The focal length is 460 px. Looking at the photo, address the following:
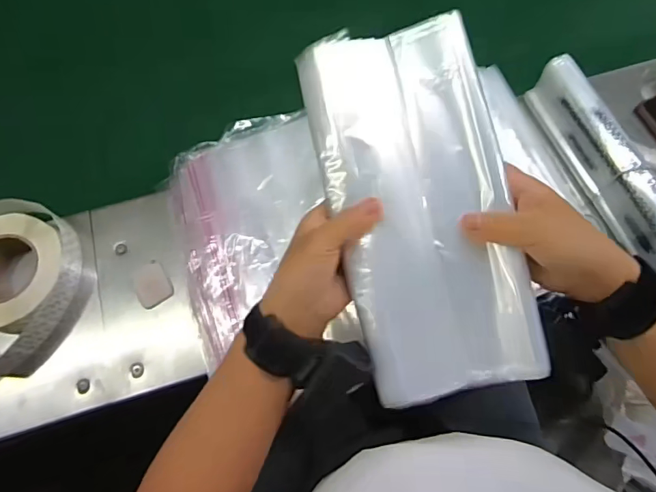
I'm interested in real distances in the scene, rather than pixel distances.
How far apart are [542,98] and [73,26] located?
671 mm

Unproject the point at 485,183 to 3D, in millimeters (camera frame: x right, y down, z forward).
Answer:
(121, -48, 343)

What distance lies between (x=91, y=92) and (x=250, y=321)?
1.675 ft

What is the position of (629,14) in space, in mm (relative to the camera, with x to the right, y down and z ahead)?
(638, -490, 917)

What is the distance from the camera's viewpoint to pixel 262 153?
542mm

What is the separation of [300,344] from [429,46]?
9.94 inches

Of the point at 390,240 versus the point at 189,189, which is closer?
the point at 390,240

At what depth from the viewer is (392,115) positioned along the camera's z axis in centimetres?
35.7

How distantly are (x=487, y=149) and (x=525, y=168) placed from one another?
196mm

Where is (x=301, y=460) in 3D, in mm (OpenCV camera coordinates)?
(-30, 253, 554)

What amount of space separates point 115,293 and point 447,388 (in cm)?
41.5

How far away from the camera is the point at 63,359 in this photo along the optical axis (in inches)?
21.97

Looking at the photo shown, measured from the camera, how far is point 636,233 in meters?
0.51

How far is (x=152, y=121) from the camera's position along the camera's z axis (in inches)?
28.66

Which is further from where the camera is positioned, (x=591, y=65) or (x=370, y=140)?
(x=591, y=65)

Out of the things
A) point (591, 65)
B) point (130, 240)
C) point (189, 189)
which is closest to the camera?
point (189, 189)

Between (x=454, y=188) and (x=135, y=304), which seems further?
(x=135, y=304)

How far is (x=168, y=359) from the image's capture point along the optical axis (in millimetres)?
535

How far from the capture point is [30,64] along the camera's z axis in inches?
25.06

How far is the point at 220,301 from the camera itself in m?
0.48

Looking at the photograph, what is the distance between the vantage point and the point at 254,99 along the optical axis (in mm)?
828

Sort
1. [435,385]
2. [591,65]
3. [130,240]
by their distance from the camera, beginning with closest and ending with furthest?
[435,385]
[130,240]
[591,65]

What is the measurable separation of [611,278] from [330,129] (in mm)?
233
